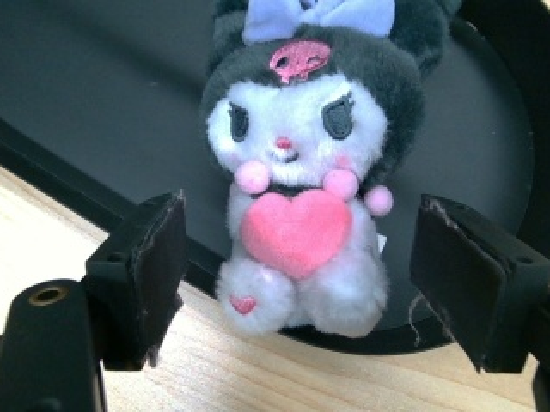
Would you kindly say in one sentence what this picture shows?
A black and white plush toy holding a pink heart sits on a black tray on a light wooden surface, with two black gripper fingers in the foreground.
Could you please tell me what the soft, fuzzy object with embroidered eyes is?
A plush toy
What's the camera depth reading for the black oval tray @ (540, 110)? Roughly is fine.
about 15cm
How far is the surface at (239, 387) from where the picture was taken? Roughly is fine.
about 15cm
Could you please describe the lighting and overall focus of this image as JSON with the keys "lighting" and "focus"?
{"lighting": "bright", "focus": "slightly soft"}
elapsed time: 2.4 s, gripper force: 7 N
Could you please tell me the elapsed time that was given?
2.4 s
